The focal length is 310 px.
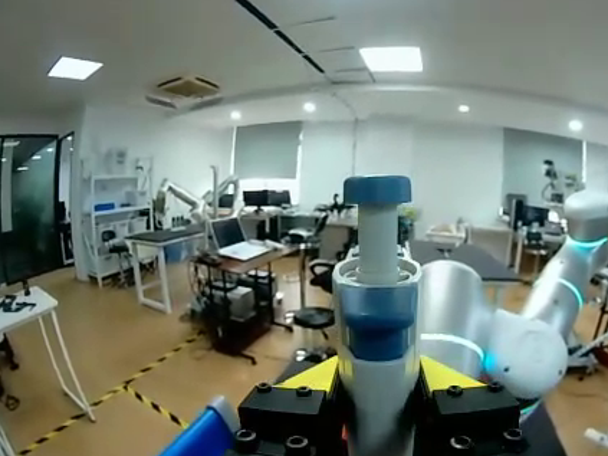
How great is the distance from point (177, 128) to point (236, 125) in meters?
1.39

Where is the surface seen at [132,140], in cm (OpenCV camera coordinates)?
(-282.1, -138.9, 421.4)

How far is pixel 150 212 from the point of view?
4.57m

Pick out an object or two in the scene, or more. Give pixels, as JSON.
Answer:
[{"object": "pipette", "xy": [377, 317]}]

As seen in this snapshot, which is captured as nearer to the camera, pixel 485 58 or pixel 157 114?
pixel 485 58

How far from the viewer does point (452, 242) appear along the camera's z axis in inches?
109.34

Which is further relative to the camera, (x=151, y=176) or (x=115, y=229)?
(x=151, y=176)

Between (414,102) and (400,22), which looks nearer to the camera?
(400,22)

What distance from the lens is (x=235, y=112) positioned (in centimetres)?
498.5

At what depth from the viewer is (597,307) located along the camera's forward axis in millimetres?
2388

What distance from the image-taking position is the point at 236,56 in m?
2.83

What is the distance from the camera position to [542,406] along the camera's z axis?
0.47 metres

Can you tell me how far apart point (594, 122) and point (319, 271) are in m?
4.26

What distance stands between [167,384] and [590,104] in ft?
16.96

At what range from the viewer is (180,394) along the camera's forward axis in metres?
1.65

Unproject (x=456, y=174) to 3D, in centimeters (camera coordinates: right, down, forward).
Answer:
(257.1, -95.4, 472.0)

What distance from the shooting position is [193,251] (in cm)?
525.7

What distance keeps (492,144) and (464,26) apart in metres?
3.32
